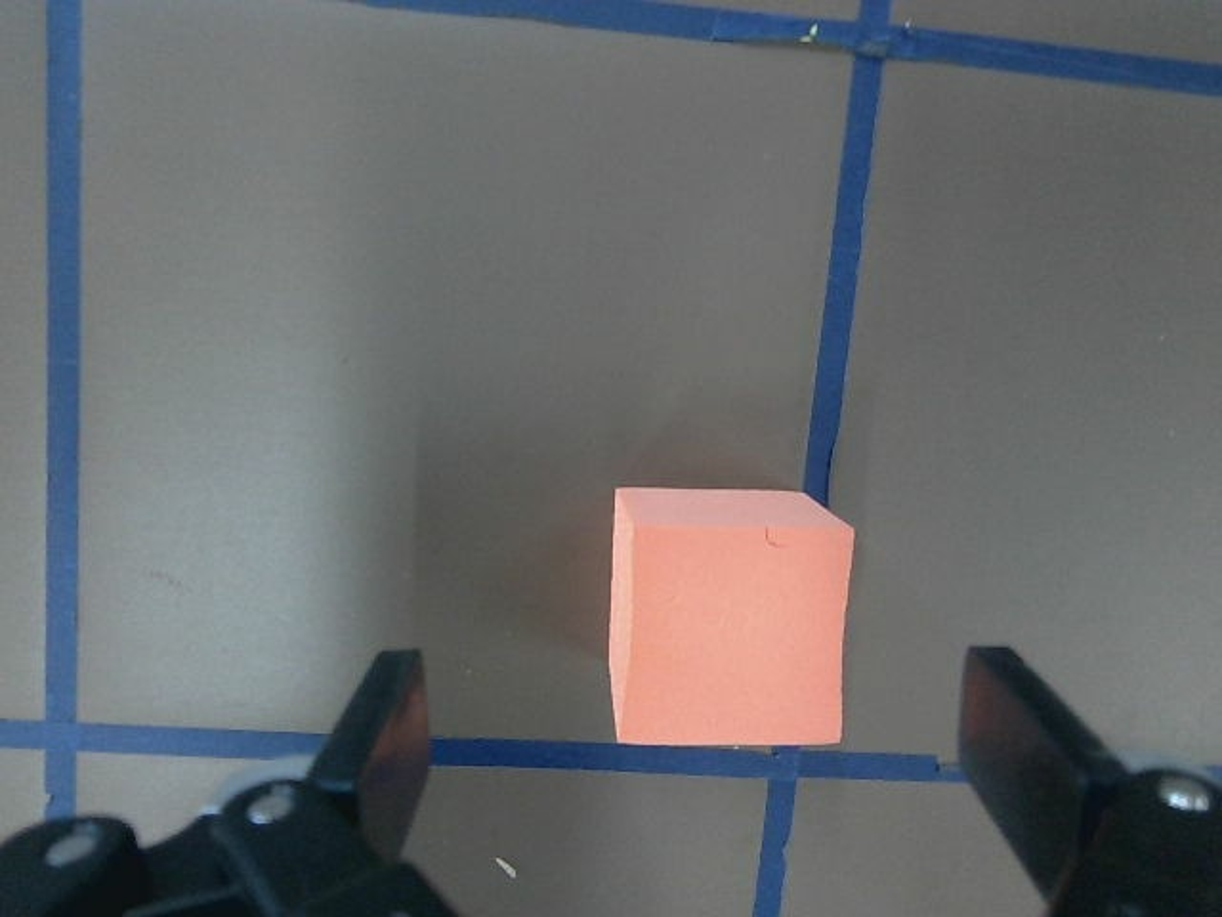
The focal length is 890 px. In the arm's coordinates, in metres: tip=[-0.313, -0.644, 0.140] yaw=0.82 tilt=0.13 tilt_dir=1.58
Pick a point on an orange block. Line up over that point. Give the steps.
Orange block: at (728, 577)
Going straight down, the gripper lands at: (647, 566)
Error right in the picture ≈ 0.021 m
Error up in the picture ≈ -0.004 m
Picture right, in the arm's axes = (cos(yaw), sin(yaw)) = (cos(0.82), sin(0.82)) = (0.682, 0.731)
Picture up, in the arm's axes = (-sin(yaw), cos(yaw)) = (-0.731, 0.682)
Move = error right × picture right + error up × picture up = 0.021 × (0.682, 0.731) + (-0.004) × (-0.731, 0.682) = (0.017, 0.013) m
Target = tip + move = (-0.313, -0.644) + (0.017, 0.013) = (-0.296, -0.631) m
Length of the move = √(0.017² + 0.013²) = 0.021 m
Already lined up (within 0.02 m)? 0.021 ≥ 0.02, so no
